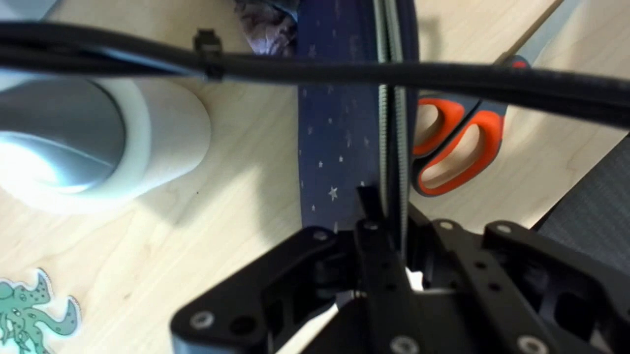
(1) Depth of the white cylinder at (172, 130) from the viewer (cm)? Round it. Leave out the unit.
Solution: 18
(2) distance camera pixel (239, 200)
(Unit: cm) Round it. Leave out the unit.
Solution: 26
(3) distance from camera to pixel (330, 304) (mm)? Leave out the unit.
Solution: 127
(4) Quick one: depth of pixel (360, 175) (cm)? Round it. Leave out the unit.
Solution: 16
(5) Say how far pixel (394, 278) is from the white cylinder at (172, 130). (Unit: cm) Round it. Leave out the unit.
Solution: 14
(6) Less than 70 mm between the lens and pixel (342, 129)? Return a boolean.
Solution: false
